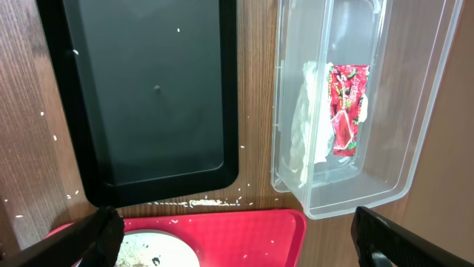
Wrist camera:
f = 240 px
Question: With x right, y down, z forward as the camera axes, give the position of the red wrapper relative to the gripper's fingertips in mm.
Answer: (156, -116, 240)

